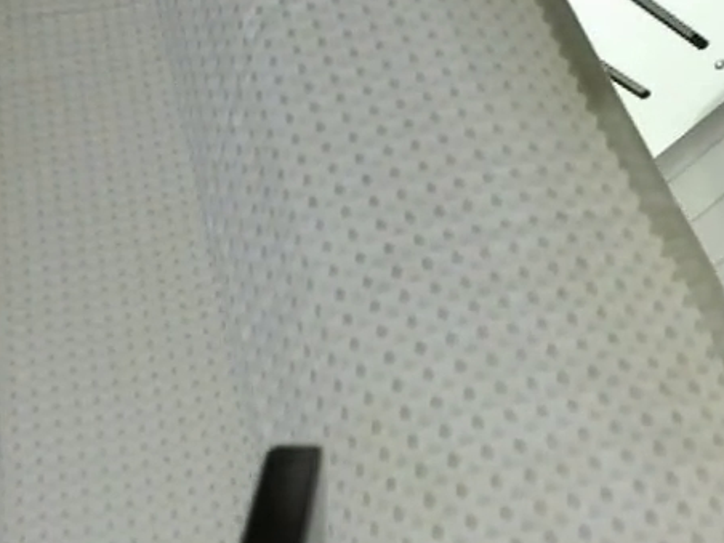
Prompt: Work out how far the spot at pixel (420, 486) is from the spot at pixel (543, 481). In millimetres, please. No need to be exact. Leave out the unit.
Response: 32

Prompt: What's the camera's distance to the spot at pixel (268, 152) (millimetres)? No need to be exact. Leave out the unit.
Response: 401

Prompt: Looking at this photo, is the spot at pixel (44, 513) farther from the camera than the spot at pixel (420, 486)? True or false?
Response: true

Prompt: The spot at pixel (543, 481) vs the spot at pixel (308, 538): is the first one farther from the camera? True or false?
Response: true

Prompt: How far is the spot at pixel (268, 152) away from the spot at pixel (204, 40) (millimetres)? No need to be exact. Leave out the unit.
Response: 83

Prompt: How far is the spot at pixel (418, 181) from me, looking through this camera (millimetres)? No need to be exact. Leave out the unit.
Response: 368

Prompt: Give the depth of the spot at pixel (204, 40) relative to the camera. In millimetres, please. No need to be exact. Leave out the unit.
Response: 463

